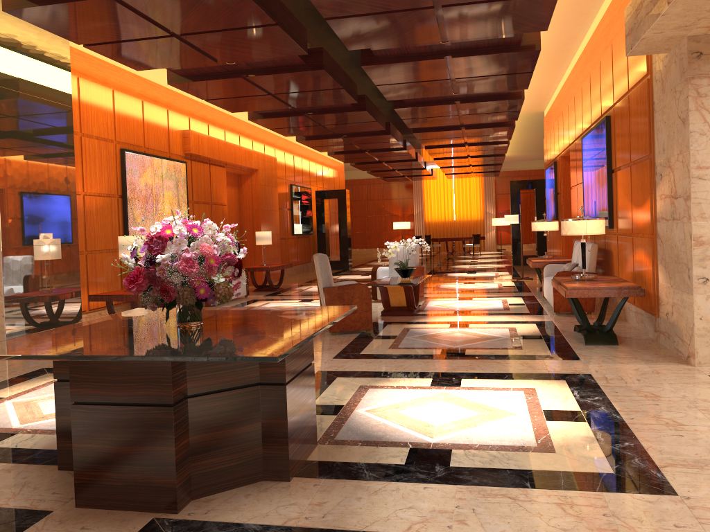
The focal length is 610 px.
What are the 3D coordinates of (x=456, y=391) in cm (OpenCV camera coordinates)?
(77, 113, 464)

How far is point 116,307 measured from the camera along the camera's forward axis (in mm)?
9045

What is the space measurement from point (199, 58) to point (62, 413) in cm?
484

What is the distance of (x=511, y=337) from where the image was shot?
6.71 m

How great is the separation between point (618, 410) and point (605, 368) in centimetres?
122

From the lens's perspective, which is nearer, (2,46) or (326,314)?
(326,314)

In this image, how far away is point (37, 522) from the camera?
8.95ft

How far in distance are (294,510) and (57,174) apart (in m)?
6.40

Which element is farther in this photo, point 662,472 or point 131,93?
point 131,93

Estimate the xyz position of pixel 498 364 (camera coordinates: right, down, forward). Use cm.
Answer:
(127, 109, 545)

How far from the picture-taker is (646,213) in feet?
20.6

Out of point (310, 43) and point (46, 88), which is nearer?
point (46, 88)

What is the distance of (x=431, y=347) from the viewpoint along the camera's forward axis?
20.8 ft

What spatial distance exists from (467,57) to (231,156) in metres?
6.75

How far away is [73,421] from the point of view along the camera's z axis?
285 centimetres

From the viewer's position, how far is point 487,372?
519 centimetres

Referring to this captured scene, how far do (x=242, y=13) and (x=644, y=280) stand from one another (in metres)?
4.86

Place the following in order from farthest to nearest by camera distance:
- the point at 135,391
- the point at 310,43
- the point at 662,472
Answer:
1. the point at 310,43
2. the point at 662,472
3. the point at 135,391

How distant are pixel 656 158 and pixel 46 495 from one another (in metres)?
5.76

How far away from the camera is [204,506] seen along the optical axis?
111 inches

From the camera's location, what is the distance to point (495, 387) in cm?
469

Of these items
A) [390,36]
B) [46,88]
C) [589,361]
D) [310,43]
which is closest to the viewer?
[589,361]

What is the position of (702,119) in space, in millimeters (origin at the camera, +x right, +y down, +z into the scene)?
(2851, -1001, 5038)
